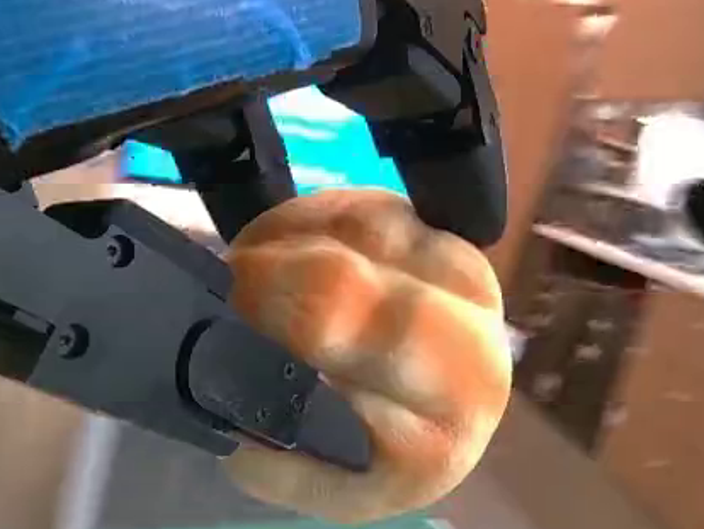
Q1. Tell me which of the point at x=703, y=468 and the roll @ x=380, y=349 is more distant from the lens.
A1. point at x=703, y=468

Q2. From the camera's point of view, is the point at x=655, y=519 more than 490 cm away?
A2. No.

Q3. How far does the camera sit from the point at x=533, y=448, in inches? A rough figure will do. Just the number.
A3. 102

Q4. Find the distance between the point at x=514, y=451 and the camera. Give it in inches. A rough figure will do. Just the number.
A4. 98

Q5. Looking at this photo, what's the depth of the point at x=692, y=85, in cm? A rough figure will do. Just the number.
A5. 264

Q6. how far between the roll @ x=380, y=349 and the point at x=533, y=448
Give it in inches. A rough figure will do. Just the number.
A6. 104

